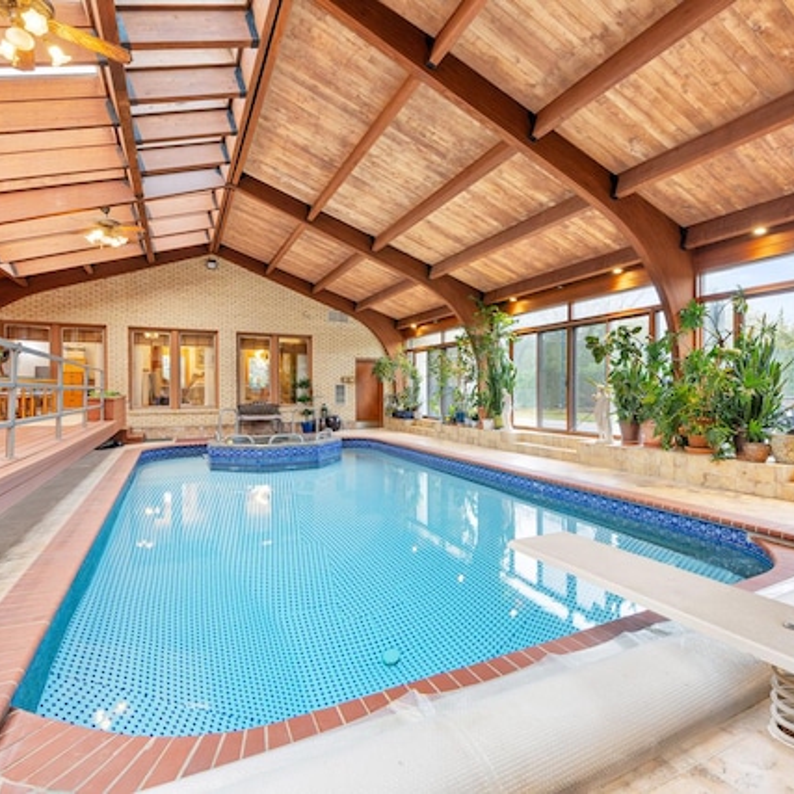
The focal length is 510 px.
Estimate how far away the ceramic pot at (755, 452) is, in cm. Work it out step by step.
Edges: (737, 452), (770, 453)
True size ≈ 34.0 cm
Apparent size = √((770 - 737)² + (453 - 452)²) = 33 px
Distance = focal length × true size / apparent size = 510 × 34.0 / 33 = 525.5 cm
